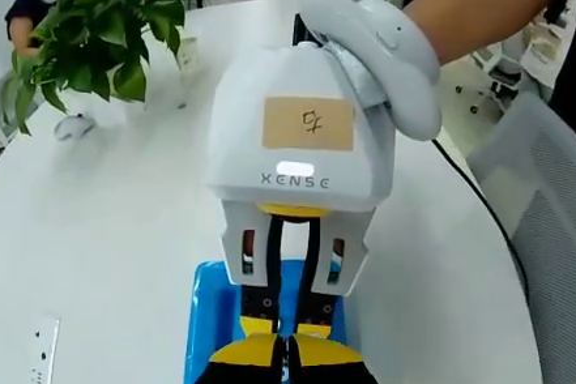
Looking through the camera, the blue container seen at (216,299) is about 0.25 m away.
